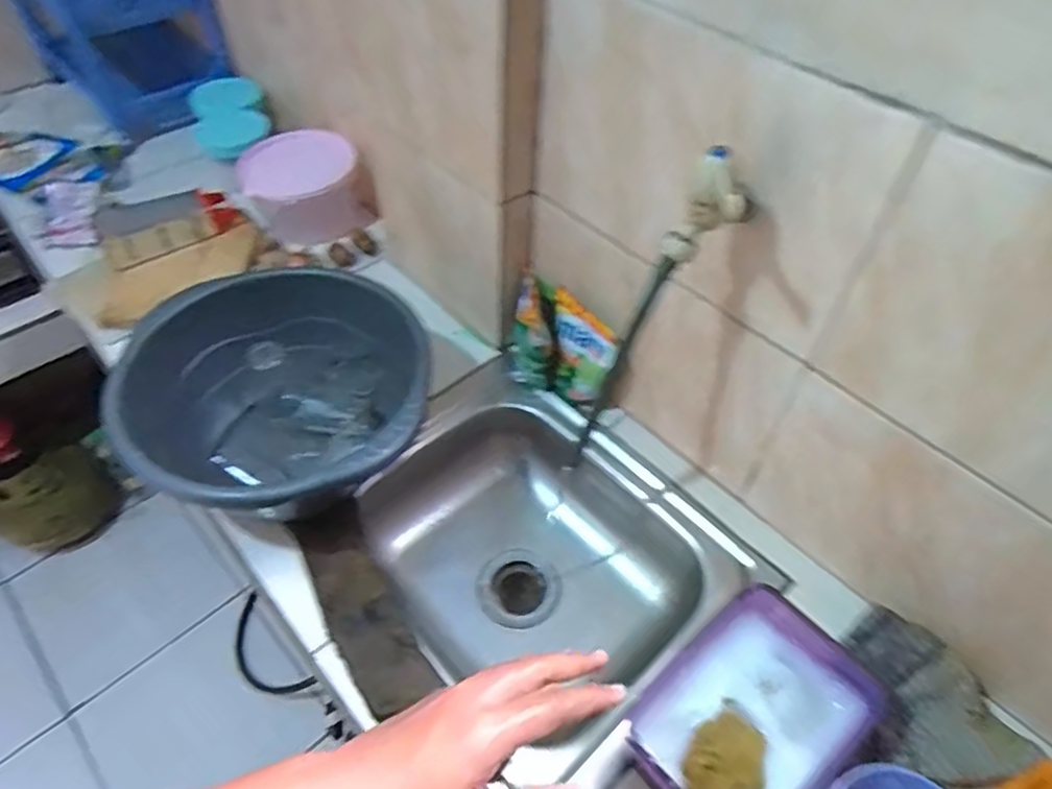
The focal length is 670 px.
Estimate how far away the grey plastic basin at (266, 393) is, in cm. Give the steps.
Endpoints: (101, 393), (427, 393)
Actual size ≈ 40.2 cm
Size in the image = 427 - 101 = 326 px
Distance = focal length * actual size / size in the image = 670 * 40.2 / 326 = 82.6 cm
